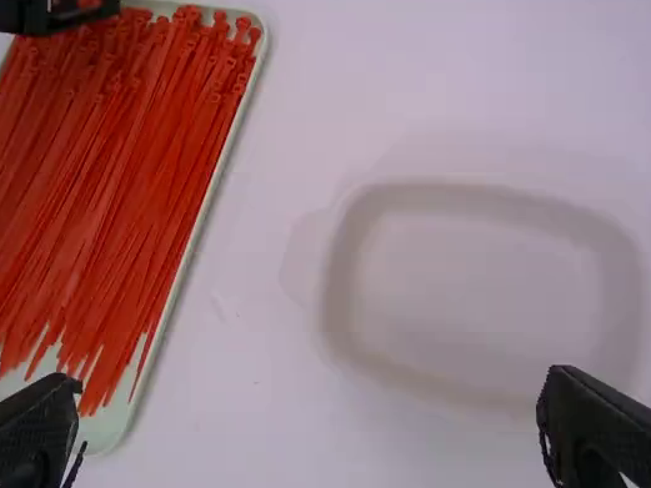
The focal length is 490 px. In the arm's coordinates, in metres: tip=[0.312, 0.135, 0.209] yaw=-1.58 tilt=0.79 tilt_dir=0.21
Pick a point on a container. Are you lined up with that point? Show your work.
Container: pixel (339, 287)
Going straight down, the gripper lands at: (394, 383)
Gap right in the picture ≈ -0.034 m
Gap up in the picture ≈ 0.063 m
Picture right, in the arm's axes = (cos(yaw), sin(yaw)) = (cos(-1.58), sin(-1.58)) = (-0.009, -1.000)
Picture up, in the arm's axes = (-sin(yaw), cos(yaw)) = (1.000, -0.009)
Move = gap right × picture right + gap up × picture up = -0.034 × (-0.009, -1.000) + 0.063 × (1.000, -0.009) = (0.063, 0.033) m
Goal = tip + move = (0.312, 0.135) + (0.063, 0.033) = (0.375, 0.168) m
Length of the move = √(0.063² + 0.033²) = 0.071 m
Lined up (within 0.02 m)? 0.071 ≥ 0.02, so no
